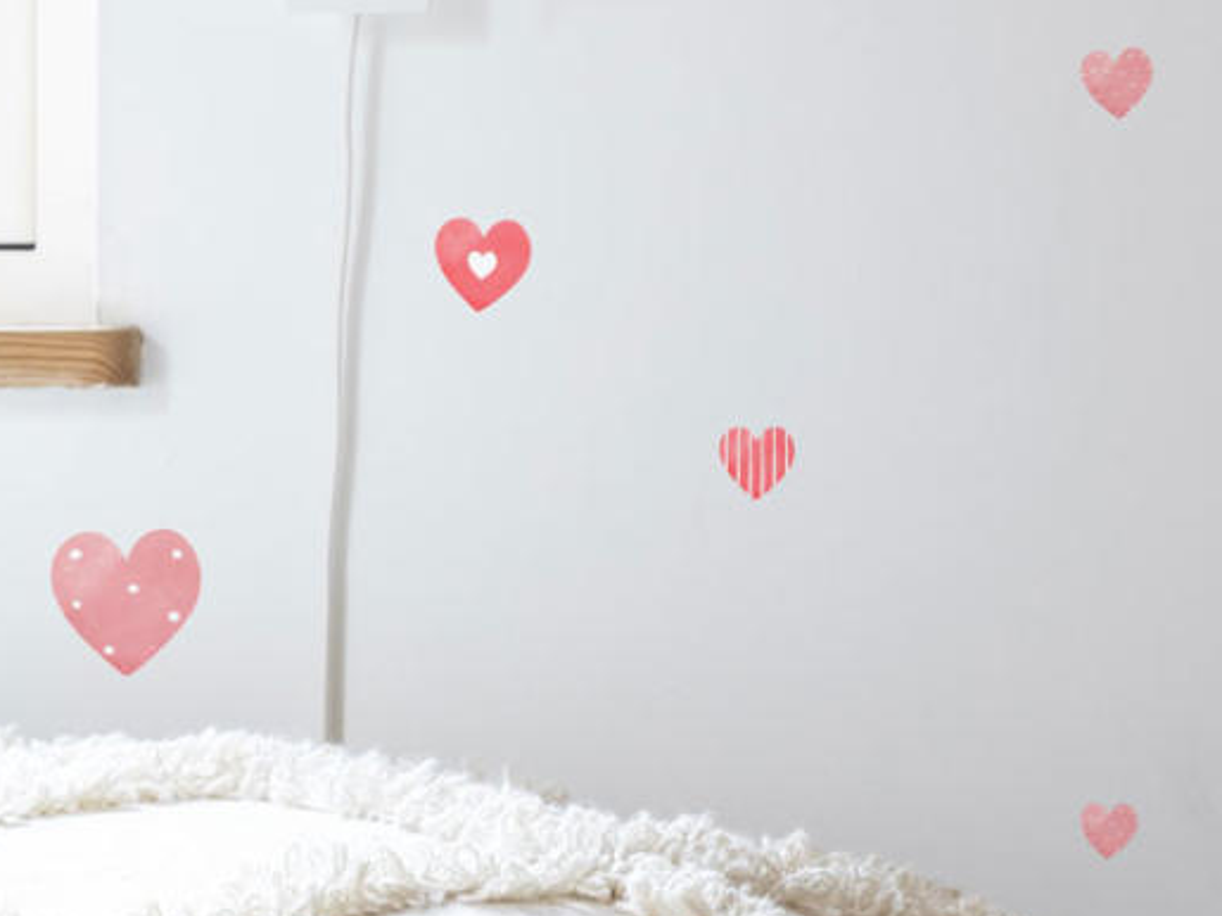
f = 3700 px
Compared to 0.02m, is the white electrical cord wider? no
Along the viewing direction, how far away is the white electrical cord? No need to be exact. 1.7m
